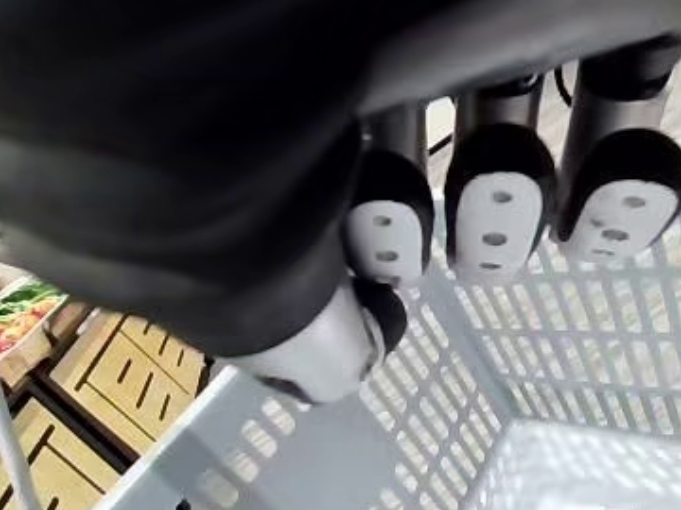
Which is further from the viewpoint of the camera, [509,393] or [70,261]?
[509,393]

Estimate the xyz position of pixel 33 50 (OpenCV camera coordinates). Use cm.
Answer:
(-2.5, -1.7, 5.0)

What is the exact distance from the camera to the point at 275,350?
0.09 meters

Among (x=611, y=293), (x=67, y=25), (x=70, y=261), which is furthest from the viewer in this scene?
(x=611, y=293)

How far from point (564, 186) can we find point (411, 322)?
20.3 cm

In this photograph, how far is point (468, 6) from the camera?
56 mm

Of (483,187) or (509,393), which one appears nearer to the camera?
(483,187)

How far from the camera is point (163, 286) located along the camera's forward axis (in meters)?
0.07

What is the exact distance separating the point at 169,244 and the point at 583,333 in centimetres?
27.0

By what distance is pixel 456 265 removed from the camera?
11.1 cm

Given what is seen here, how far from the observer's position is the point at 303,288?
0.257ft

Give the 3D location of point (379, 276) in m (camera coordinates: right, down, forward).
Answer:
(0.007, 0.004, 0.109)

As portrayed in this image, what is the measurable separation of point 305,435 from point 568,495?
16.7cm

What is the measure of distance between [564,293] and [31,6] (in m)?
0.27

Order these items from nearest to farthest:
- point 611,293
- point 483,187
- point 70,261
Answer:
point 70,261, point 483,187, point 611,293

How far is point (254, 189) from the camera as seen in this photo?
6.3 centimetres

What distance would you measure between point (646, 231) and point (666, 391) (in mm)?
226

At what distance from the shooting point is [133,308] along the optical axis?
0.08 m

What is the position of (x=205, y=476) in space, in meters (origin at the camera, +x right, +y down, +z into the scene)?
(-0.055, 0.090, 0.231)

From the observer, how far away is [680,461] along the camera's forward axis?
29.1 centimetres

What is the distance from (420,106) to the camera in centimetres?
10.2

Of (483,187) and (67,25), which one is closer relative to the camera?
(67,25)
